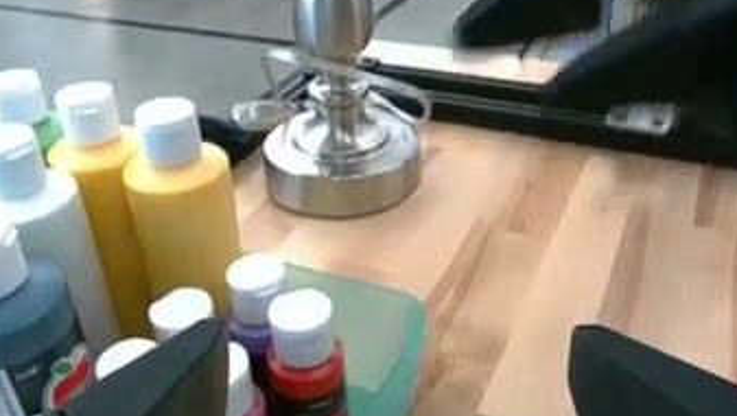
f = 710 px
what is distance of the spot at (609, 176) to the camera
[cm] roughly 57.5 centimetres
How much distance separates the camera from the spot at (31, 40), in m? roughly 3.443 metres
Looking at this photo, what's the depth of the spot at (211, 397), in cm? roughly 9.4 centimetres
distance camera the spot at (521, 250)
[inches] roughly 19.5 inches
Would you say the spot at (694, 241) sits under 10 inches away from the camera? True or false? false
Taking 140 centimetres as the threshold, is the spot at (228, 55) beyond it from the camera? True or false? true
